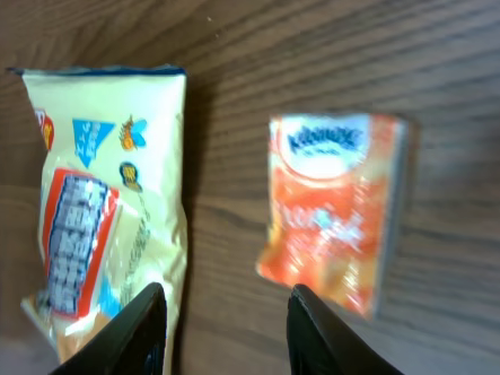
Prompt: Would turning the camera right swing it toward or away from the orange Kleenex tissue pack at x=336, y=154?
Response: toward

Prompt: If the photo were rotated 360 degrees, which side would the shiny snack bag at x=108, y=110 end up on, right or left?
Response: left

